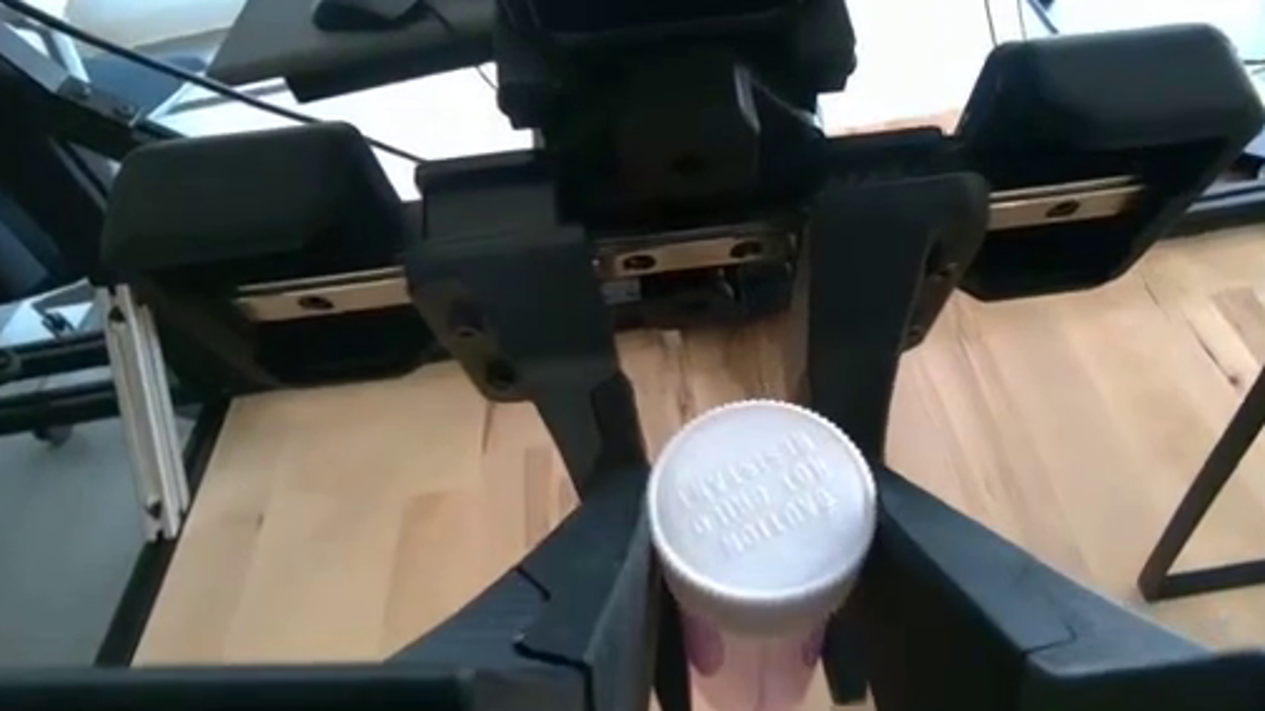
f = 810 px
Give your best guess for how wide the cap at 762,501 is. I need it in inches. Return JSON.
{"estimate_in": 1.0}
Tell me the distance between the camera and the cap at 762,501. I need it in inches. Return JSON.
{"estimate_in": 3.6}
